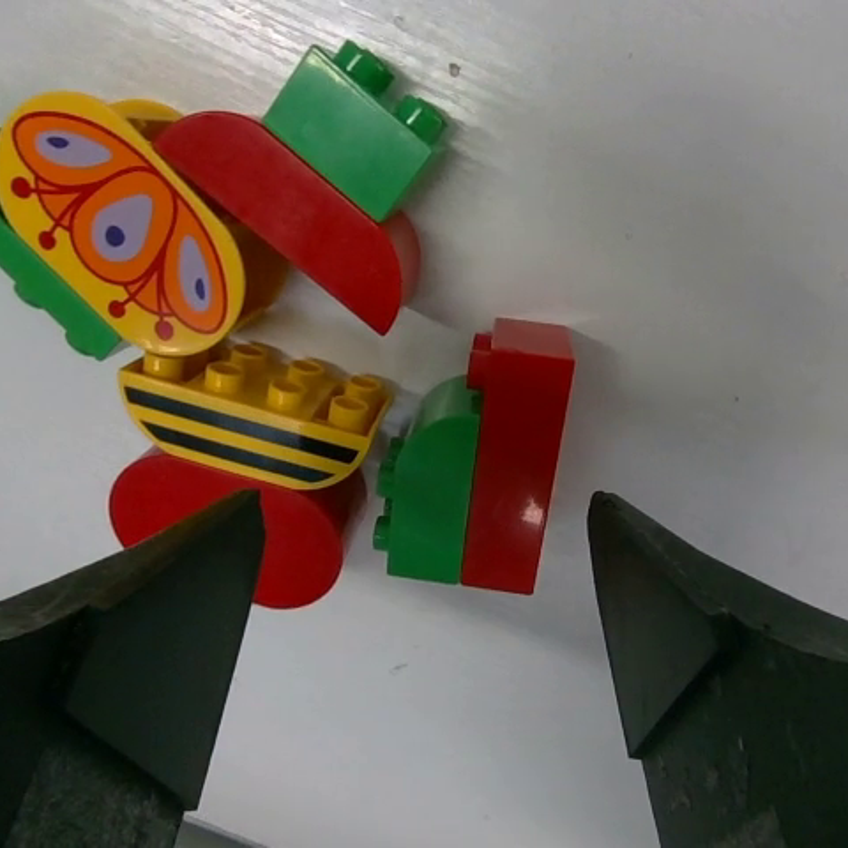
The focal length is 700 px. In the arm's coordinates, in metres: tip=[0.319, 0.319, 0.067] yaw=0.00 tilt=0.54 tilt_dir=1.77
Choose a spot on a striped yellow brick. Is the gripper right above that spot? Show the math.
Striped yellow brick: pixel (249, 419)
Spot straight below the gripper: (435, 473)
Error right in the picture ≈ -0.045 m
Error up in the picture ≈ 0.012 m
Picture right, in the arm's axes = (cos(yaw), sin(yaw)) = (cos(0.00), sin(0.00)) = (1.000, 0.000)
Picture up, in the arm's axes = (-sin(yaw), cos(yaw)) = (0.000, 1.000)
Move = error right × picture right + error up × picture up = -0.045 × (1.000, 0.000) + 0.012 × (0.000, 1.000) = (-0.045, 0.012) m
New position = tip + move = (0.319, 0.319) + (-0.045, 0.012) = (0.274, 0.331) m
Distance to move = √((-0.045)² + 0.012²) = 0.047 m
Lined up (within 0.02 m)? 0.047 ≥ 0.02, so no
